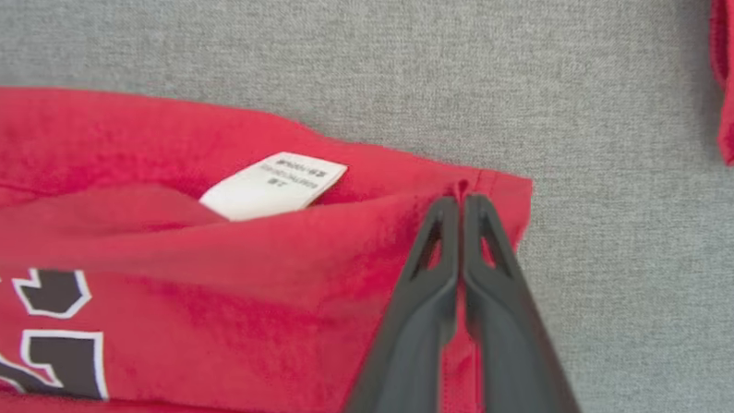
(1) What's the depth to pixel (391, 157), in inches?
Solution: 6.3 inches
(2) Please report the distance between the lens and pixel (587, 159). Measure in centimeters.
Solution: 16.5 centimeters
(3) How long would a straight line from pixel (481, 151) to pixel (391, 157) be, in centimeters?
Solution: 3.6 centimeters
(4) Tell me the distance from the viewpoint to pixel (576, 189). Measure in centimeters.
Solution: 16.7 centimeters
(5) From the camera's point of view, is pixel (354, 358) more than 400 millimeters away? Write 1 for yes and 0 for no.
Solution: 0
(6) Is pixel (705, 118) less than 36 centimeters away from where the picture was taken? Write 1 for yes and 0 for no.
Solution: 1
